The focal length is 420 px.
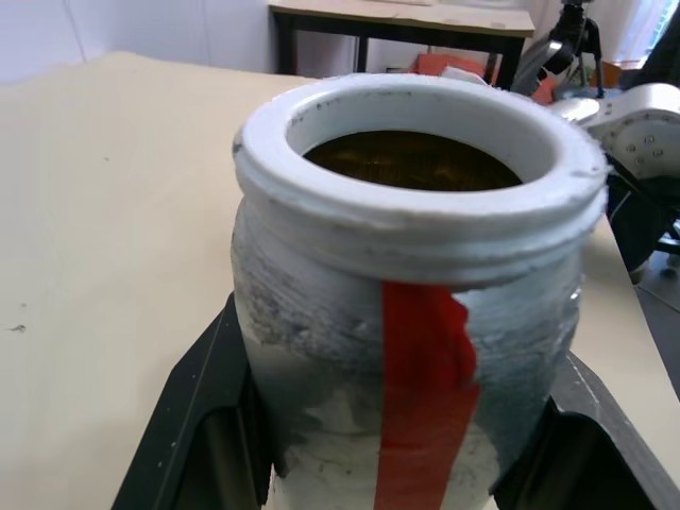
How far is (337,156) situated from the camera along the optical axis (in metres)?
0.068

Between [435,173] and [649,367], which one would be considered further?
[649,367]

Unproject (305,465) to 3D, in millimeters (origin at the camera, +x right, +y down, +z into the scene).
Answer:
(-5, 32, 63)

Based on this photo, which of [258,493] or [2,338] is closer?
[258,493]

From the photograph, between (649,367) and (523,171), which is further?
(649,367)

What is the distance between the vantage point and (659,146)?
28.8cm

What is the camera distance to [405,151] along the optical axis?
6.9 centimetres

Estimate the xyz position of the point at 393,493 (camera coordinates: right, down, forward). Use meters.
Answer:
(0.008, 0.035, 0.061)

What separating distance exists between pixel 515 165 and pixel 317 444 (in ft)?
0.165

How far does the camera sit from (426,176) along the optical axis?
71 millimetres

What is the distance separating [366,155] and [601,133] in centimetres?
30.8

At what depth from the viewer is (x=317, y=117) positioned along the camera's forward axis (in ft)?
0.204

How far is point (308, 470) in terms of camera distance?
6.3cm

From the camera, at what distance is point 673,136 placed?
0.280m

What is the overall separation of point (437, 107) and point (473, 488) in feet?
0.191

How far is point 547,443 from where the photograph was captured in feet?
0.203

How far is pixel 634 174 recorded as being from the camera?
309mm

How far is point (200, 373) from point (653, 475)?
65 millimetres

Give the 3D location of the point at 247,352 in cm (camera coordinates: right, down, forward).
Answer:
(-1.4, 1.4, 6.2)
